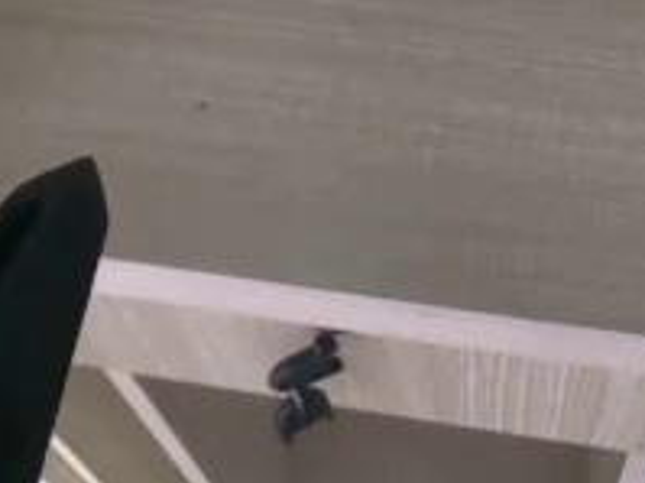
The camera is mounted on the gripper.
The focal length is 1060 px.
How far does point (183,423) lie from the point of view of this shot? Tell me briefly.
Roughly 664 millimeters.
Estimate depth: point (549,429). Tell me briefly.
Close to 462 millimeters.
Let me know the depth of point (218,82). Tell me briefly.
Roughly 409 millimeters from the viewpoint.
